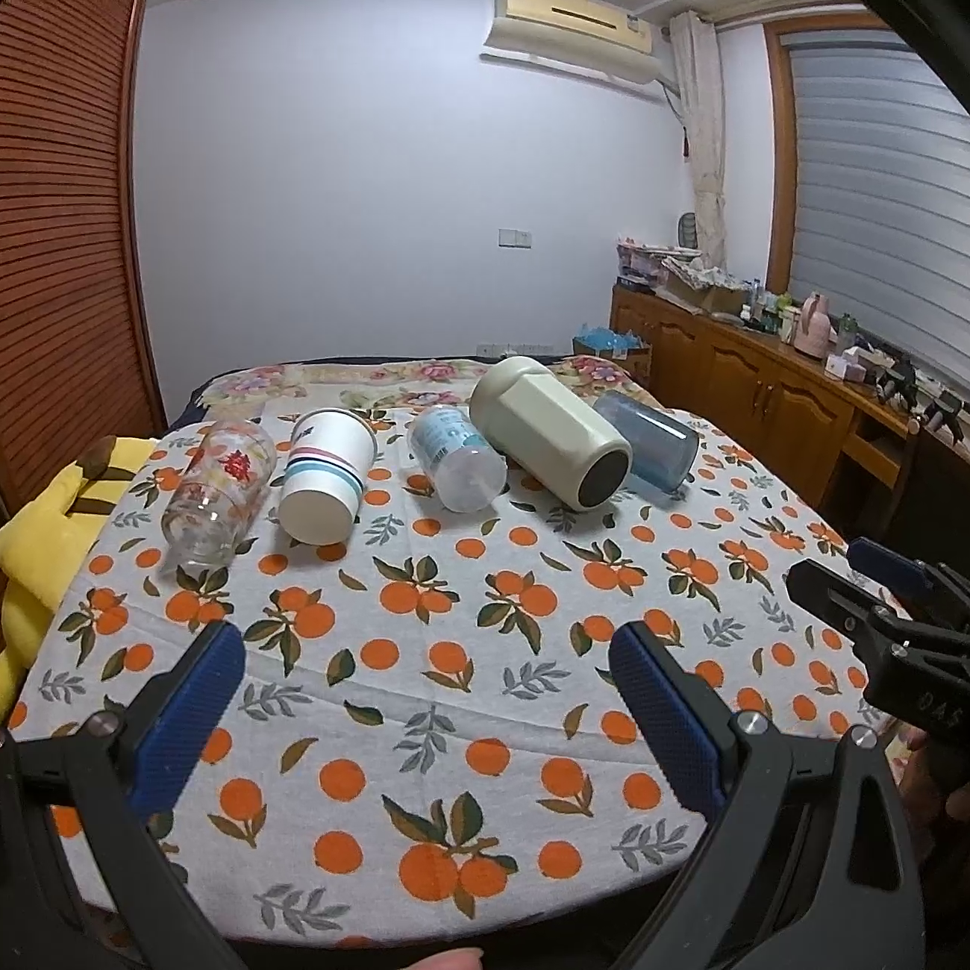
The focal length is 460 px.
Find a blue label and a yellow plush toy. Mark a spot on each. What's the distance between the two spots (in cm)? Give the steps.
Blue label: pixel (454, 455), depth ≈ 32.7 cm
Yellow plush toy: pixel (45, 538), depth ≈ 38.4 cm
Gap across the image ≈ 46.2 cm
Depth gap = 38.4 - 32.7 = 5.7 cm
Total distance = √(gap across the image² + depth gap²) = √(46.2² + 5.7²) = 46.6 cm
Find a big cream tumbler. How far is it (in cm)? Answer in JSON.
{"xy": [548, 441], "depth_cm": 33.9}
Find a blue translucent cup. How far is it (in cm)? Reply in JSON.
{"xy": [648, 451], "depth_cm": 37.3}
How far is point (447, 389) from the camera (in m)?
1.30
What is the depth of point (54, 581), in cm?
36.4
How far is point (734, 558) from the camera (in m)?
0.31
